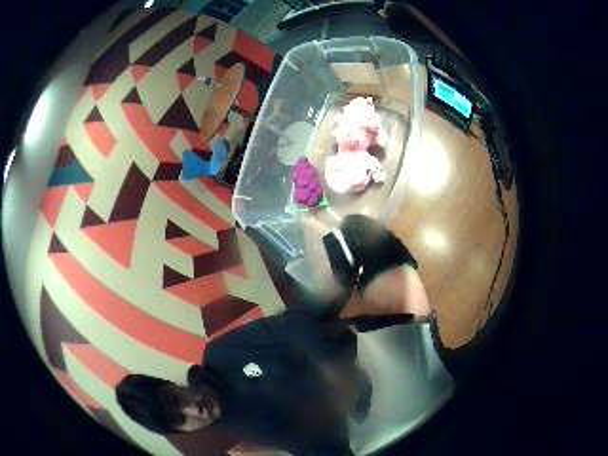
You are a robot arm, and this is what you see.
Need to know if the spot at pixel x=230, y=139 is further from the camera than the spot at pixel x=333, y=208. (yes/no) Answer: yes
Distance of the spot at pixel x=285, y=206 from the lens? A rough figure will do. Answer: around 0.4 meters
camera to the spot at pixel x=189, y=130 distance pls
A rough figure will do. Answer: around 1.7 meters
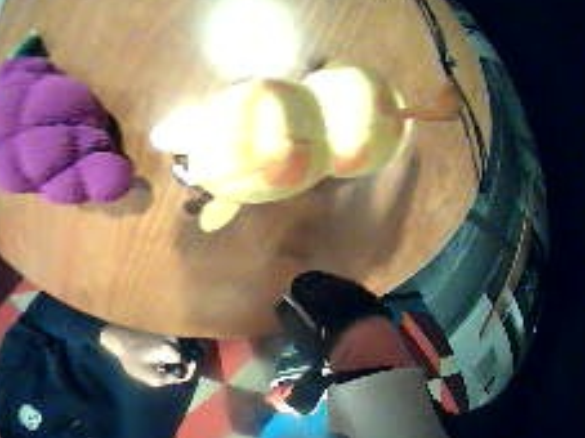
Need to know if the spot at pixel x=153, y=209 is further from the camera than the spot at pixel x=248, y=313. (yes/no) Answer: no
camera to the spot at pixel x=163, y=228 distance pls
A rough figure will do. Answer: around 0.1 meters
